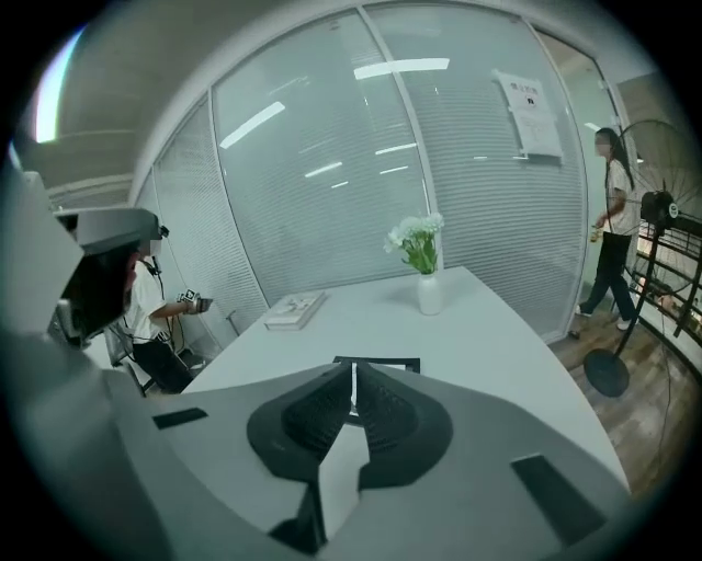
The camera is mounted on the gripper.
Q: How far away does the surface at x=227, y=193 sit from the point where this was shot? A rough figure will do. Reply in plain English.
A: 800 mm.
Q: Kindly provide the distance between the surface at x=357, y=268 and the surface at x=227, y=193. A rough figure will do. Reply in plain English.
A: Just about 923 mm.
Q: From this vantage point, how far off is the surface at x=357, y=268? A rough figure will do. Reply in plain English.
A: 843 mm.
Q: Is the surface at x=460, y=298 out past 900 mm from the camera?
A: Nope
Q: Range to the surface at x=464, y=309? A rough figure will do. Reply in plain English.
A: Roughly 433 mm from the viewpoint.
